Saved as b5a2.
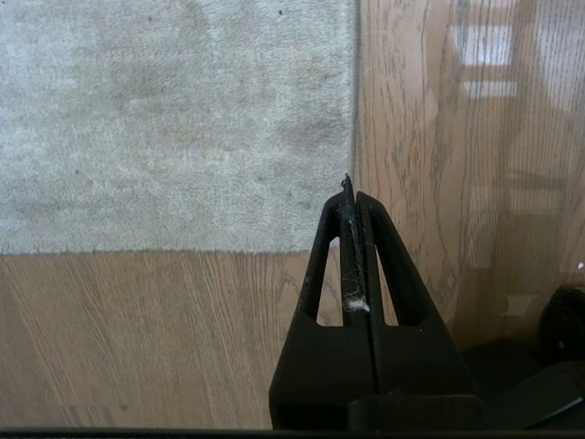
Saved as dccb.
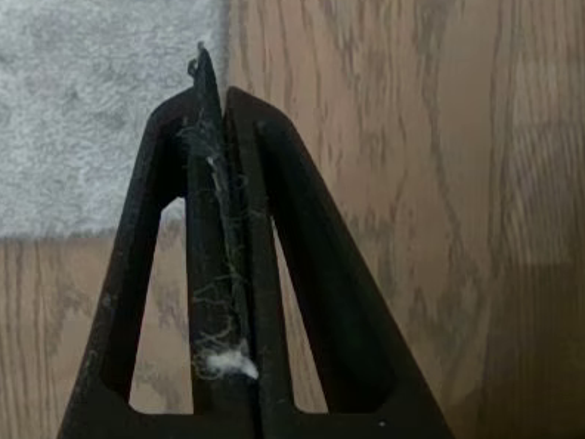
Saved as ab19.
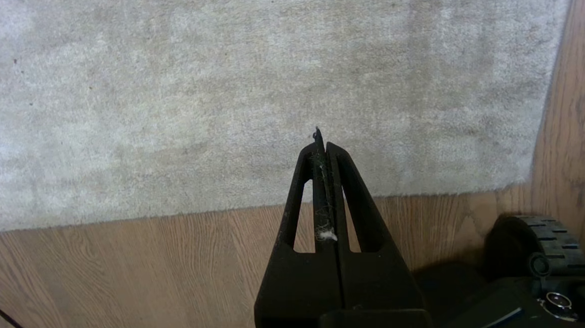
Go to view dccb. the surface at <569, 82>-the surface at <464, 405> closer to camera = The surface at <569, 82>.
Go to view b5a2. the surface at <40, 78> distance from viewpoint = 46.3 cm.
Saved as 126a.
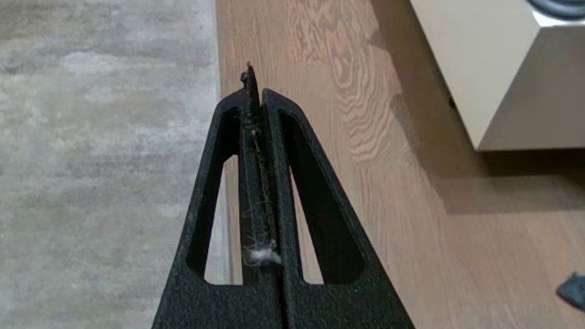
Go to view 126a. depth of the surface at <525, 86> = 99.9 cm.
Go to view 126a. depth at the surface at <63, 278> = 97.5 cm.
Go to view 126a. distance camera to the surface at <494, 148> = 112.6 cm.
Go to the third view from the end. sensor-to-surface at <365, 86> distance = 50.1 cm.
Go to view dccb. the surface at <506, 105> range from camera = 51.5 cm.
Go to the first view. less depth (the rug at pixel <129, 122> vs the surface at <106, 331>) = The rug at pixel <129, 122>.
